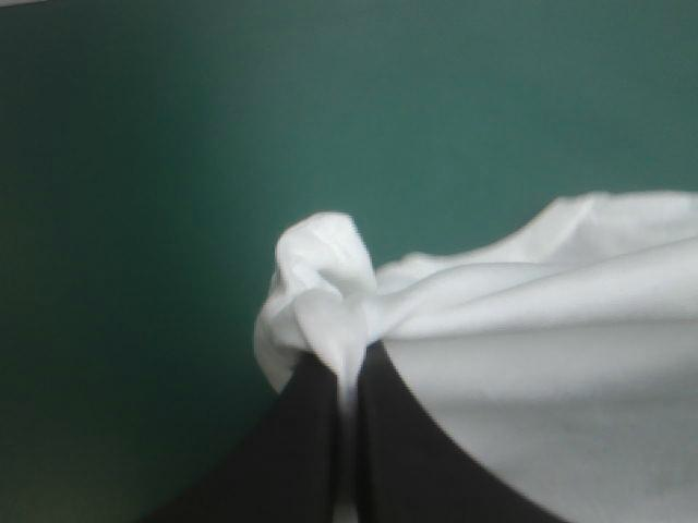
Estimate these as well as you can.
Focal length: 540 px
I want to know how far the surface at x=153, y=113 is from the camera. -> about 410 mm
I want to know how far the surface at x=24, y=195 is from the camera. -> about 387 mm
I want to know how far the surface at x=390, y=189 is from the camera. -> about 399 mm
I want to know how far the surface at x=419, y=464 is from the camera. -> about 71 mm
